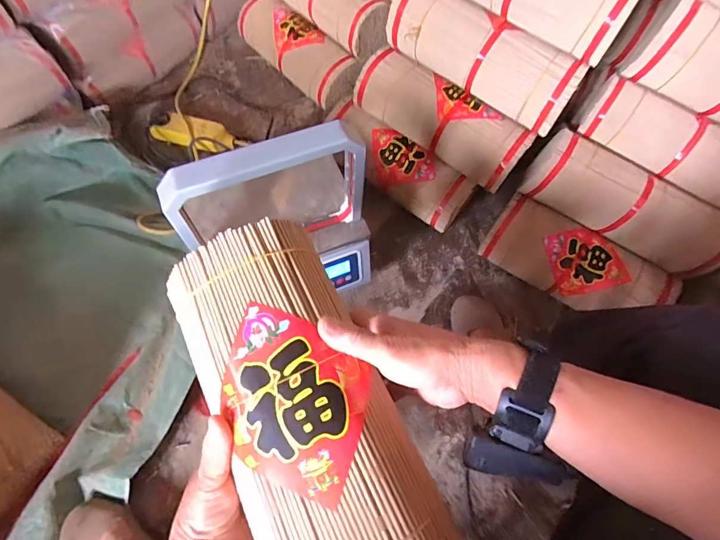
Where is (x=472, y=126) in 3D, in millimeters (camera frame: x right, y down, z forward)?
(189, -242, 701)

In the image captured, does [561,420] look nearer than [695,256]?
Yes

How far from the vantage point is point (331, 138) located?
497 mm

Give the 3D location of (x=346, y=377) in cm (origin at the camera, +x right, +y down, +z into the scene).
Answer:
(-1.0, 8.1, 31.1)

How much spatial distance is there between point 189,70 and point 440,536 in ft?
3.51

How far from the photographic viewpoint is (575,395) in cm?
27.3

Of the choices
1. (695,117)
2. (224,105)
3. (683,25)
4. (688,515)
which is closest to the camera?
(688,515)

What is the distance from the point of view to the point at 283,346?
0.31 m

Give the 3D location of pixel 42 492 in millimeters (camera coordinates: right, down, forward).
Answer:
(-463, 324, 606)

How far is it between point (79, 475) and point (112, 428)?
0.07 m

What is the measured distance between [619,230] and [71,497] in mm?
977

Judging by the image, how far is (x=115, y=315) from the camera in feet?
2.48

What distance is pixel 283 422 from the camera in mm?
297

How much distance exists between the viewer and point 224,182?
484 millimetres

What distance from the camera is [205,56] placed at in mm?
1047

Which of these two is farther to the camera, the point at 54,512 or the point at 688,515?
the point at 54,512

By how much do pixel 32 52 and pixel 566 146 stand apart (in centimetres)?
93.7

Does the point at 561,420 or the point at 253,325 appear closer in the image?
the point at 561,420

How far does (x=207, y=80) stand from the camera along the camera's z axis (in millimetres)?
1017

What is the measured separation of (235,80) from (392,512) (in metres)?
1.04

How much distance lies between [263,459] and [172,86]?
0.98m

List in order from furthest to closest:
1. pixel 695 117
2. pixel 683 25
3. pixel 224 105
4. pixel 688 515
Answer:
pixel 224 105
pixel 695 117
pixel 683 25
pixel 688 515

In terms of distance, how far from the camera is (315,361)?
0.31 metres
